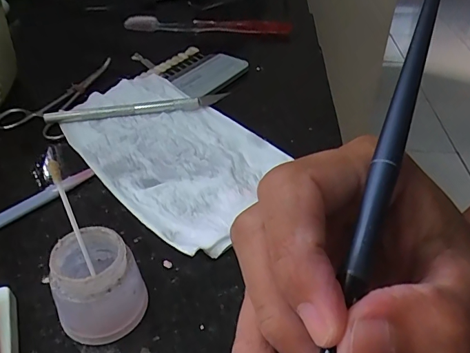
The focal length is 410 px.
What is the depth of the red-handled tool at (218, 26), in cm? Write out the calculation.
Edge pixels: (123, 22), (292, 27)
Real span parallel to the image plane: about 19.1 cm
Span in the image = sqrt((292 - 123)^2 + (27 - 22)^2) = 169 px
Depth = focal length * real span / span in the image = 410 * 19.1 / 169 = 46.3 cm
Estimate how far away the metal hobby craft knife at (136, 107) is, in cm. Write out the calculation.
Edge pixels: (44, 119), (221, 99)
Real span parallel to the image plane: about 13.7 cm
Span in the image = sqrt((221 - 44)^2 + (119 - 99)^2) = 178 px
Depth = focal length * real span / span in the image = 410 * 13.7 / 178 = 31.6 cm
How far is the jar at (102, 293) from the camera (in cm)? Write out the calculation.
Edge pixels: (98, 226), (98, 345)
Real span parallel to the image plane: about 5.3 cm
Span in the image = 345 - 226 = 119 px
Depth = focal length * real span / span in the image = 410 * 5.3 / 119 = 18.3 cm
